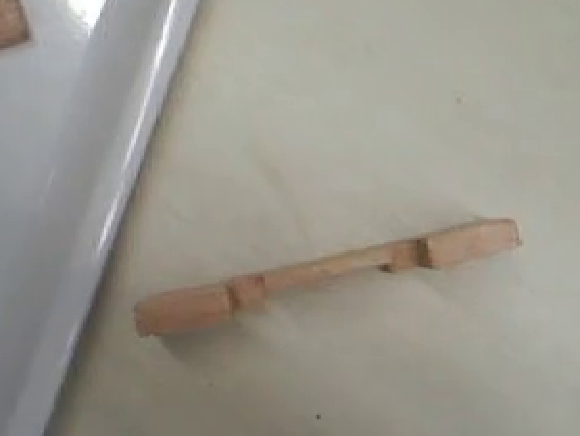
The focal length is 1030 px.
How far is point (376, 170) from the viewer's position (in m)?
0.22

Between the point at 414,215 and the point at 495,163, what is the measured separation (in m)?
0.02

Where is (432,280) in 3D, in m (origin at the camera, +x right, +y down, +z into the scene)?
(0.031, 0.013, 0.220)

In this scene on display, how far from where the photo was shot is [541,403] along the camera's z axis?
0.722 ft

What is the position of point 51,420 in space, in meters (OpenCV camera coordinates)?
(-0.049, 0.041, 0.216)

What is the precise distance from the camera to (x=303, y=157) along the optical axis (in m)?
0.22

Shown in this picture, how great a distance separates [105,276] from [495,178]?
3.38 inches

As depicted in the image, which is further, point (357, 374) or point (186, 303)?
point (357, 374)

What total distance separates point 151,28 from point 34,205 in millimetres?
44

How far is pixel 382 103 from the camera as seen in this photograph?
8.72 inches

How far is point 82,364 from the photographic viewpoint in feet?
0.71

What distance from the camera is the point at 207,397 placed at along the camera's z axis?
0.22 metres

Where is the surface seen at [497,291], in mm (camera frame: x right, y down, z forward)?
(45, 16, 221)

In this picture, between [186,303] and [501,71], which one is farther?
[501,71]

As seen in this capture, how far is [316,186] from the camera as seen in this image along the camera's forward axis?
0.723ft

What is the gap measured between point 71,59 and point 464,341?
10.3 centimetres

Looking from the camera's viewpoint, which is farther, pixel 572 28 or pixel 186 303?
pixel 572 28

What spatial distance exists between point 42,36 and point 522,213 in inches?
4.30

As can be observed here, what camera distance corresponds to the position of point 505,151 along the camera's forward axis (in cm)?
22.2

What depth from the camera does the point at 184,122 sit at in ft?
0.72

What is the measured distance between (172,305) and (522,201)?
3.15 inches
